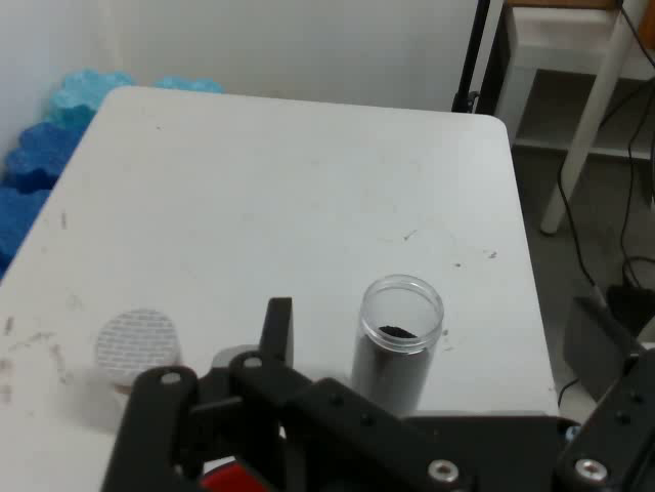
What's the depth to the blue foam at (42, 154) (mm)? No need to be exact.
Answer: 1013 mm
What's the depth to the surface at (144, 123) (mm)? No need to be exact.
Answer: 880 mm
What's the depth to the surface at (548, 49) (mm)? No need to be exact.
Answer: 1244 mm
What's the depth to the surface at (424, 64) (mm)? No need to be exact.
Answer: 1299 mm
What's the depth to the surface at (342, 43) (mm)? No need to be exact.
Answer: 1273 mm
